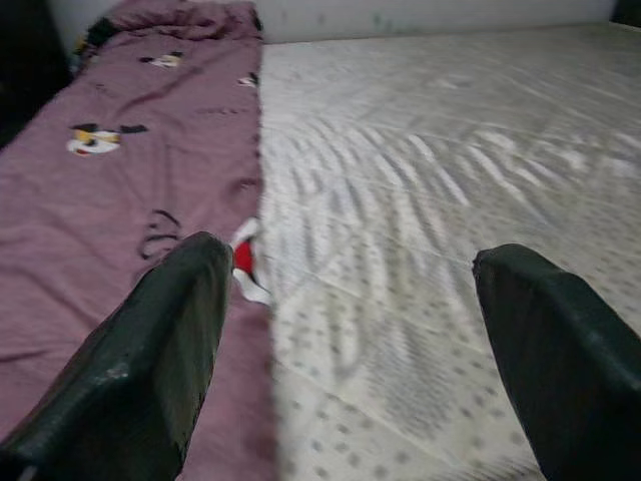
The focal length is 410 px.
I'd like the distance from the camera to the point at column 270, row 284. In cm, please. About 40.7 cm
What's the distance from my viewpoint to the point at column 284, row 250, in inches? About 17.8 in
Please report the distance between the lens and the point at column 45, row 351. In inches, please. About 11.9 in
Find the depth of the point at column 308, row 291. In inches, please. About 15.7 in
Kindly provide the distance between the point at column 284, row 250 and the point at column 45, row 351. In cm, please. About 23.4 cm
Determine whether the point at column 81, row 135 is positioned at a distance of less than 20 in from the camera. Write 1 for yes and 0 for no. 0
